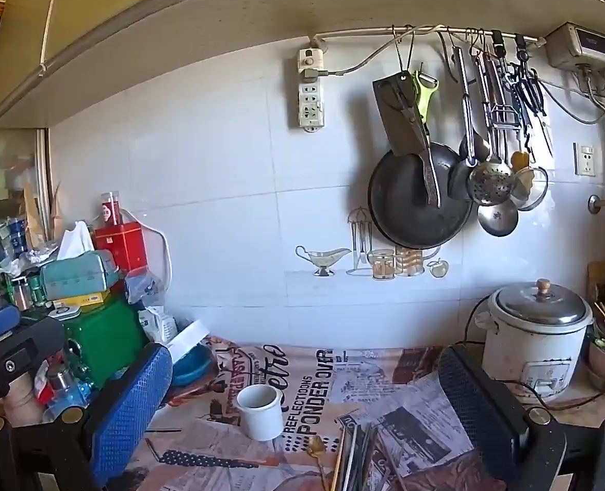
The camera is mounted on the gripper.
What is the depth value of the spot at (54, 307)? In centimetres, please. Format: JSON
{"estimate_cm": 66.5}

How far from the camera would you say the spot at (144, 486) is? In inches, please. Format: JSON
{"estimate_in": 16.0}

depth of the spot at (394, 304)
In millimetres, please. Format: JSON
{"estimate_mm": 763}

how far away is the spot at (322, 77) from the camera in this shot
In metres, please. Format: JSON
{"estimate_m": 0.680}

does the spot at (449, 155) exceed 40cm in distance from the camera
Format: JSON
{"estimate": true}

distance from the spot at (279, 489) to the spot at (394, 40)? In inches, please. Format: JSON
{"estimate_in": 34.6}

